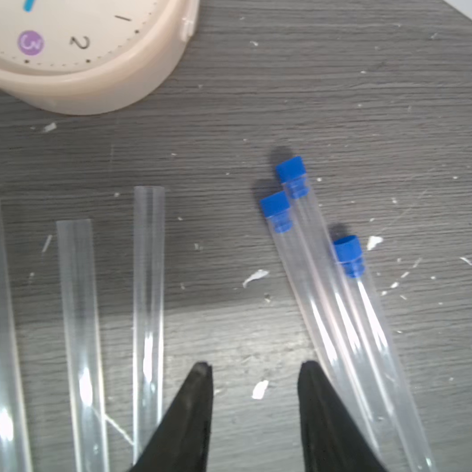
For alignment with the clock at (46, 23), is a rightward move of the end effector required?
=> no
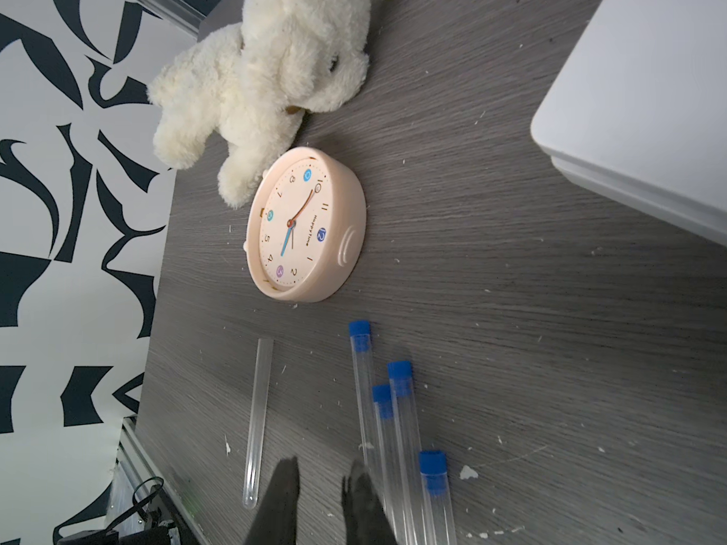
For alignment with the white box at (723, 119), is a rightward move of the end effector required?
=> yes
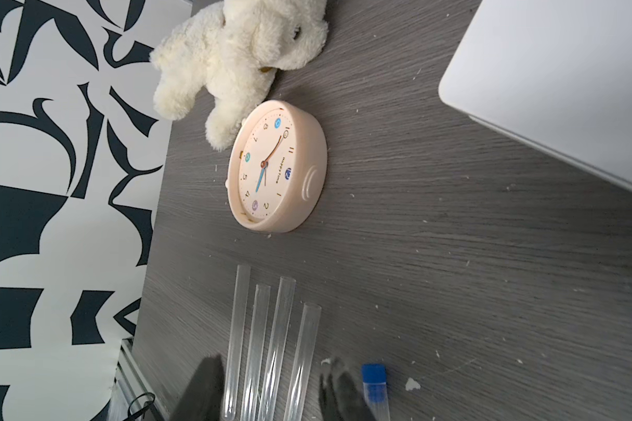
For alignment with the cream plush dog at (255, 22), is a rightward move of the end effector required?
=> no
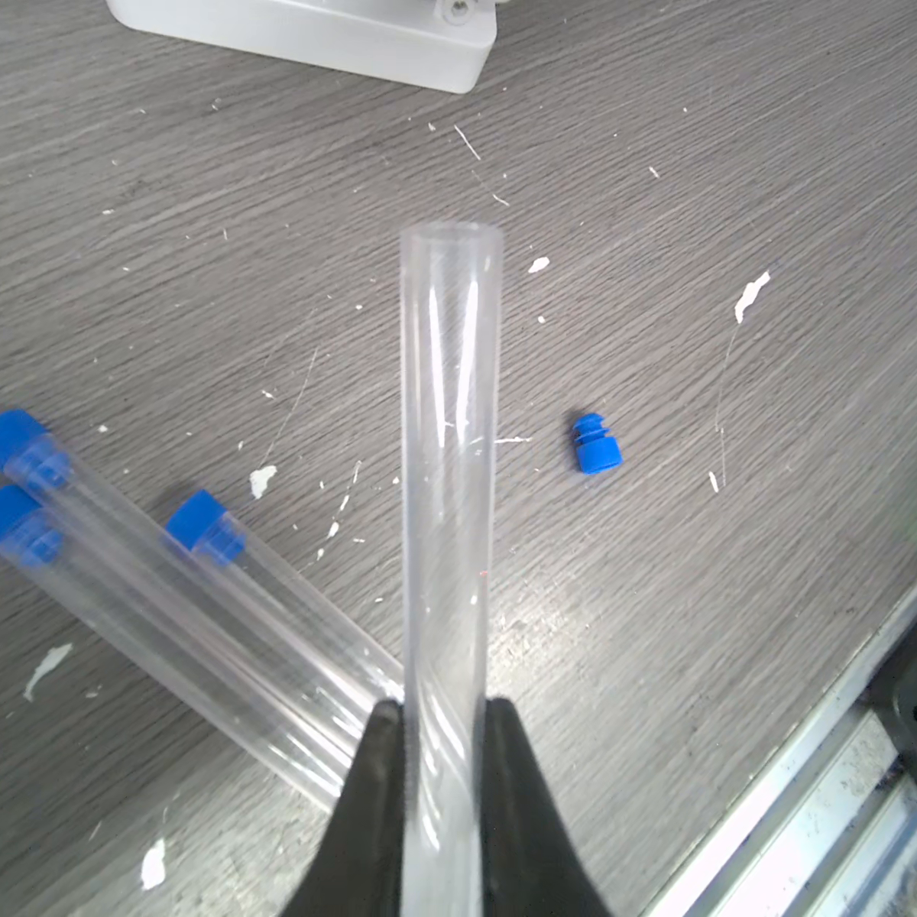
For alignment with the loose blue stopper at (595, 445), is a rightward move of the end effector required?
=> yes
